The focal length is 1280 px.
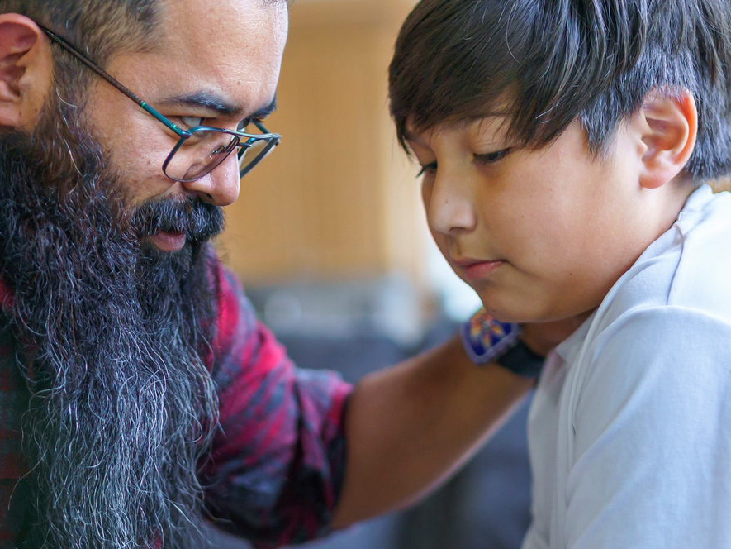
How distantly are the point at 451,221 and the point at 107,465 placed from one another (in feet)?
1.14

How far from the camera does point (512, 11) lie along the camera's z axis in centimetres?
105

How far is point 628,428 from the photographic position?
0.86 meters

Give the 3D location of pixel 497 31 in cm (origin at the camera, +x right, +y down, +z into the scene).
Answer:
(10, -19, 105)

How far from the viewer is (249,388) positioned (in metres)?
1.34

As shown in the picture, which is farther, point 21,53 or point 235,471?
point 235,471

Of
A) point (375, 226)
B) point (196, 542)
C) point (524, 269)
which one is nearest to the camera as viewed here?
point (524, 269)

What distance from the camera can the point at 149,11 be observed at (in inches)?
42.0

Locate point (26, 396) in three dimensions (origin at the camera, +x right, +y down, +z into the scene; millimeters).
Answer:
(-286, 102, 1057)

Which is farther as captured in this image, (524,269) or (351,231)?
(351,231)

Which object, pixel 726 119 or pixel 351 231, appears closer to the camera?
pixel 726 119

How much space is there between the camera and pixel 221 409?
132 cm

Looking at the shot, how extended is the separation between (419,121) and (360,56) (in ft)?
21.6

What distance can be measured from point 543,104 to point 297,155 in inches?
262

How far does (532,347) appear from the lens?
4.23 feet

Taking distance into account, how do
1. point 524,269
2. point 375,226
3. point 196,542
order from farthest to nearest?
point 375,226, point 196,542, point 524,269

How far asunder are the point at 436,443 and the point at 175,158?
0.47 meters

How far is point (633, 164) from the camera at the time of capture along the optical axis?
1053mm

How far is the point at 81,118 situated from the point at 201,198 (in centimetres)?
13

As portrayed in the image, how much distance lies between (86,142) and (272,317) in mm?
6051

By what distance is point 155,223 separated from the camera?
43.7 inches

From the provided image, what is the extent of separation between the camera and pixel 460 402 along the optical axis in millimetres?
1365

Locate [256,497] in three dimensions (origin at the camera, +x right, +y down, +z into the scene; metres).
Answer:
(-0.12, 0.24, 1.35)
